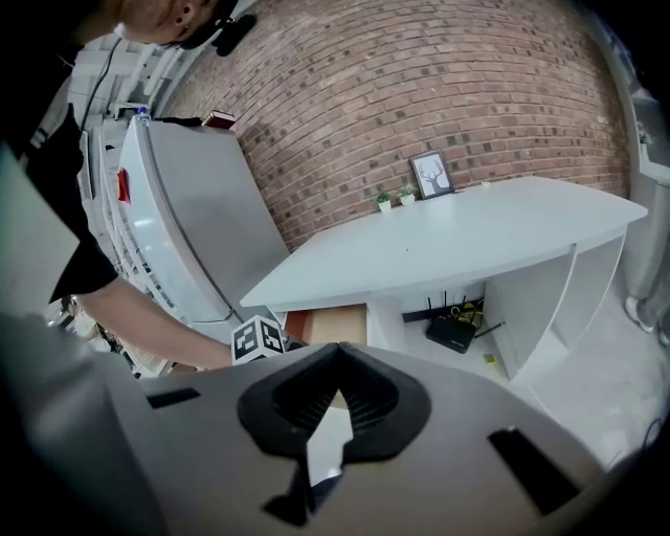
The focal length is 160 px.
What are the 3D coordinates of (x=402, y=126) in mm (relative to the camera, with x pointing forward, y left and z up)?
(538, -276, 621)

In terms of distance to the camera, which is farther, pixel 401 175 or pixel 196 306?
pixel 401 175

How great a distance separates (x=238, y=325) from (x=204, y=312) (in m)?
0.147

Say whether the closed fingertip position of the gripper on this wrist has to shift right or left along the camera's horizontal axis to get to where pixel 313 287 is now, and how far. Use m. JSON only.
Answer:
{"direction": "left", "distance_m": 0.047}

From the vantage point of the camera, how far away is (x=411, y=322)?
0.986 m

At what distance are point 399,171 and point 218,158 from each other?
0.843 metres

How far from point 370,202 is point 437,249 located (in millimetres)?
568

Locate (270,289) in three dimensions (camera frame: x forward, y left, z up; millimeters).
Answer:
(402, 185, -60)

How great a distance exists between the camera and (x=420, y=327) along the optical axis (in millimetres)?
933

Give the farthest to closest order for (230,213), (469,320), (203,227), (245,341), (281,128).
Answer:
1. (469,320)
2. (281,128)
3. (230,213)
4. (203,227)
5. (245,341)

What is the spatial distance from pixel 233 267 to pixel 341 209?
0.579m

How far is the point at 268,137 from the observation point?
2.225ft

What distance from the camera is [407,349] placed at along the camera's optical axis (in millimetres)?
846

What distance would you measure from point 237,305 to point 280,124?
0.899m

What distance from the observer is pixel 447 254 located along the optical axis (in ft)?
0.776

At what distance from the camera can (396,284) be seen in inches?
9.29

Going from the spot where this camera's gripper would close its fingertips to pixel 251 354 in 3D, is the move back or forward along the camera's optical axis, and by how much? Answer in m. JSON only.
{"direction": "forward", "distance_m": 0.090}

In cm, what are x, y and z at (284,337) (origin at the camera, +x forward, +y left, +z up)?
(27.8, 10.5, -13.4)

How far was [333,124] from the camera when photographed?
596 mm

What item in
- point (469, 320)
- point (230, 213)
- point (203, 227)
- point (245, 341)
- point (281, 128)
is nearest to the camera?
point (245, 341)

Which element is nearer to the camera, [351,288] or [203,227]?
[351,288]

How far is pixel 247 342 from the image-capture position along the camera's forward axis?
21.0 cm

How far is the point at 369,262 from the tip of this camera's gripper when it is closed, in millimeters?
237

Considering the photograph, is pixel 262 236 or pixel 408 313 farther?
pixel 408 313

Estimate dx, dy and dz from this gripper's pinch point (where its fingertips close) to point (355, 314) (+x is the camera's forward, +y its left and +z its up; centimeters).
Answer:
(39.6, -5.8, -10.2)

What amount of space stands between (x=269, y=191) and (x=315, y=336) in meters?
0.825

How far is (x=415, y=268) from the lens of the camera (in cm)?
24.4
